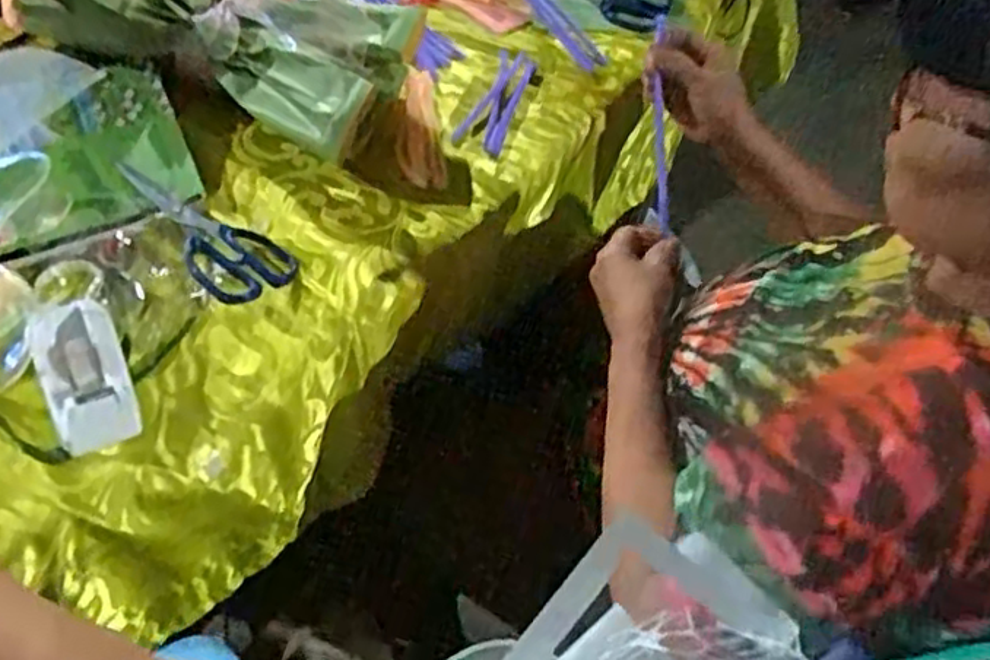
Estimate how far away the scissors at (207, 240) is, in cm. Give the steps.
Edges: (116, 167), (299, 264)
Physical span parallel to the image plane ≈ 16.6 cm
Span in the image = √((299 - 116)² + (264 - 167)²) = 207 px
Focal length ≈ 870 px
Depth = focal length · physical span / span in the image = 870 · 16.6 / 207 = 69.8 cm
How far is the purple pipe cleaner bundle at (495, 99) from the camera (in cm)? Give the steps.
Edges: (524, 53), (483, 149)
Physical span parallel to the image plane ≈ 10.7 cm
Span in the image = √((524 - 483)² + (149 - 53)²) = 104 px
Depth = focal length · physical span / span in the image = 870 · 10.7 / 104 = 89.5 cm
